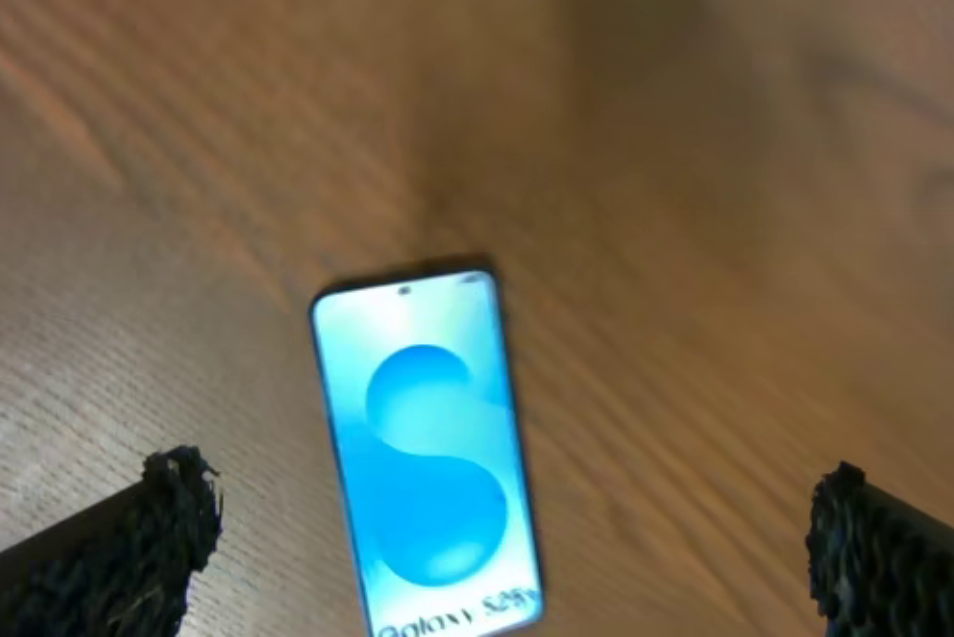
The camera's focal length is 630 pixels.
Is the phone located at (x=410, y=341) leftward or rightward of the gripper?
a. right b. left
b
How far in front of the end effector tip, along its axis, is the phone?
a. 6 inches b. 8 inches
a
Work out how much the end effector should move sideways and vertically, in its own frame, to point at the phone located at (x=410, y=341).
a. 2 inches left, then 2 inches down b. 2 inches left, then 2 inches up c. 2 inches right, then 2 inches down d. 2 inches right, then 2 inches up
a
